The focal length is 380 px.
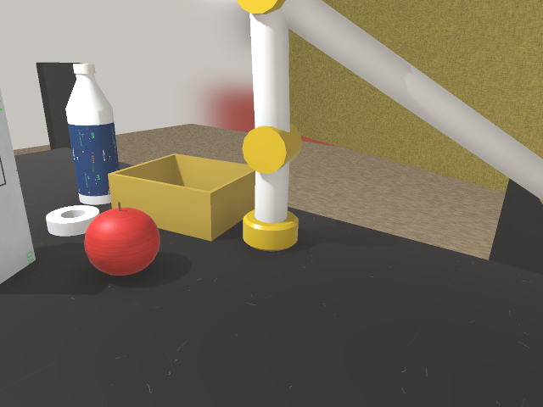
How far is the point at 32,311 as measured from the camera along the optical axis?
369mm

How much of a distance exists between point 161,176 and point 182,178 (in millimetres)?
43

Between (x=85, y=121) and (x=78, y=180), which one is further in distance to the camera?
(x=78, y=180)

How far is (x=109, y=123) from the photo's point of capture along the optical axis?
615 mm

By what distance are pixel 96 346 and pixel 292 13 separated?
0.384m

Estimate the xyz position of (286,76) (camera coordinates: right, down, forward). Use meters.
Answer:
(0.017, -0.147, 0.447)

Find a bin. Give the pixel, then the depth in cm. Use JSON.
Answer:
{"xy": [185, 202], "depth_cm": 52.0}

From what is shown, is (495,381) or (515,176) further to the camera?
(515,176)

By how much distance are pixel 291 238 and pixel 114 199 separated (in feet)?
0.910

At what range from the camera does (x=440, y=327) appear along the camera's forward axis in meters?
0.364

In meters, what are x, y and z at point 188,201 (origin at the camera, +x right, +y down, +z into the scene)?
(-0.111, -0.003, 0.517)

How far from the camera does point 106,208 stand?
0.624m

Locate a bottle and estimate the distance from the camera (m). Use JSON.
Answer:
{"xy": [92, 136], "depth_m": 0.599}

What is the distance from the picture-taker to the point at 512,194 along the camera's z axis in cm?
187.1

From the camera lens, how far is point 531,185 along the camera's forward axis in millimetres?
529

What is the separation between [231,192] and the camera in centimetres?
54.9

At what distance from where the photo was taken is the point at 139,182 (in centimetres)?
54.5

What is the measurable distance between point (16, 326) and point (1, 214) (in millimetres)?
125

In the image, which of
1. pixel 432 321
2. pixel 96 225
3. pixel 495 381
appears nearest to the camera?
pixel 495 381
